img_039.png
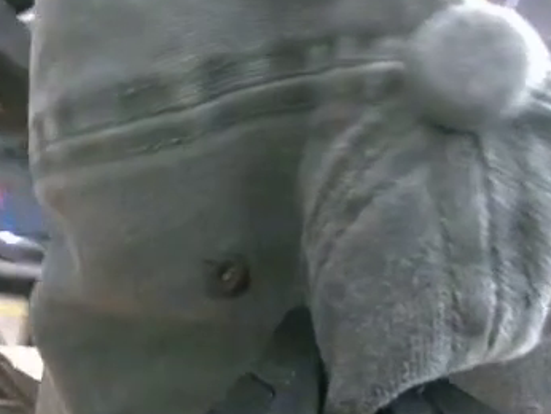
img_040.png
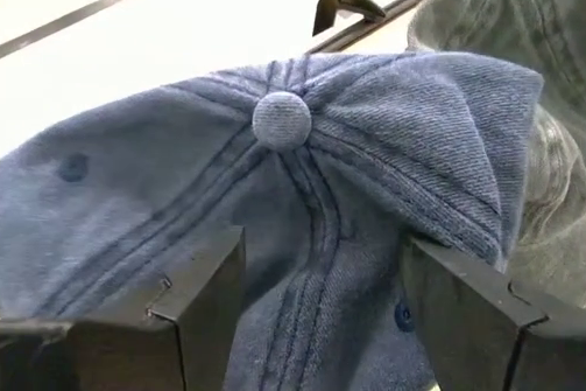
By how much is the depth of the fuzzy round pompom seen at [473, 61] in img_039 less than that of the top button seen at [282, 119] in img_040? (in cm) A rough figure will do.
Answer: 2 cm
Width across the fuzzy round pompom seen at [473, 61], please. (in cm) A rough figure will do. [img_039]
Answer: 2 cm
